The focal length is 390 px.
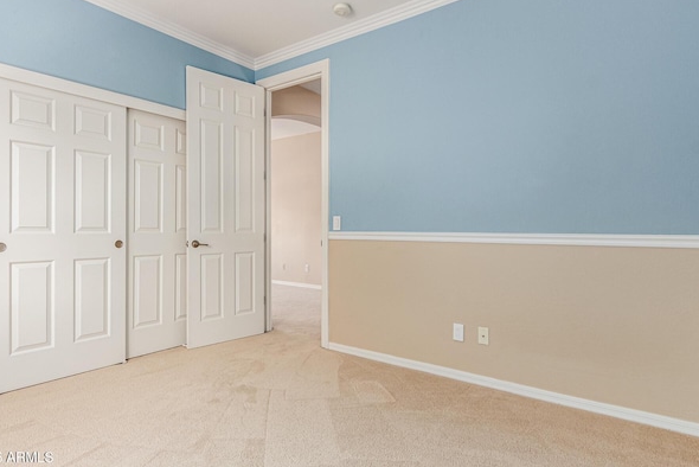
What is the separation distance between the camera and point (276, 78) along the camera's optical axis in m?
3.63

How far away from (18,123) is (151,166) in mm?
867

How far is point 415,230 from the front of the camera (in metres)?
2.84

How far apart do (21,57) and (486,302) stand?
3.29 m

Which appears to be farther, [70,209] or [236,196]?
[236,196]

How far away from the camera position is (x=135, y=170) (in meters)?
3.02

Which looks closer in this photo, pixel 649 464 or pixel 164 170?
pixel 649 464

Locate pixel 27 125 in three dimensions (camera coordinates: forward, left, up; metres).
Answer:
(2.42, 2.00, 0.68)

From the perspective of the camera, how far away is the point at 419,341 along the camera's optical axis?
2.82m

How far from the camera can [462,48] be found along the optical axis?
8.59 ft

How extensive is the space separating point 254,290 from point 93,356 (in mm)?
1341

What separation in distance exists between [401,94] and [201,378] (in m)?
2.43

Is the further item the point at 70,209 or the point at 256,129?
the point at 256,129

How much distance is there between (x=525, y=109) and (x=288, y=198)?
17.1ft

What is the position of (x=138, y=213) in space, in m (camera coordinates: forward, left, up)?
(3.04, 1.64, 0.15)

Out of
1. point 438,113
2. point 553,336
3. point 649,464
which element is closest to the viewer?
point 649,464

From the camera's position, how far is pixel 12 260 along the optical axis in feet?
7.81

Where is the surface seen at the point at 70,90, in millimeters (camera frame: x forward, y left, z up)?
(2588, 1857, 951)

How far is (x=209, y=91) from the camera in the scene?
11.0 ft

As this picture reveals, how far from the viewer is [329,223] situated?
330 centimetres

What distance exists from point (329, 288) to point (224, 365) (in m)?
1.00

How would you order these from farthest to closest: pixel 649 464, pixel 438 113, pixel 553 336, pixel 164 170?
pixel 164 170 → pixel 438 113 → pixel 553 336 → pixel 649 464

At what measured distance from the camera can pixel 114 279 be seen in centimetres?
287
